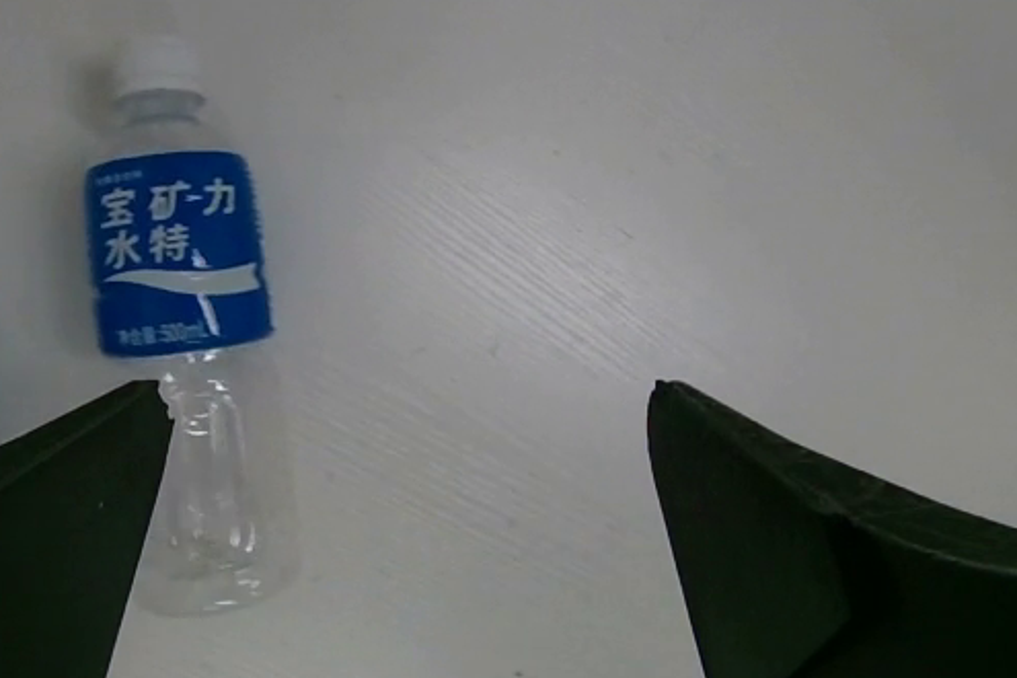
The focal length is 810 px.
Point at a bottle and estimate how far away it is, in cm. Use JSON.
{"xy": [179, 292], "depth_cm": 27.3}
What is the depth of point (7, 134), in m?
0.307
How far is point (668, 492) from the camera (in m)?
0.138
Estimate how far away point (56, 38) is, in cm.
31.1
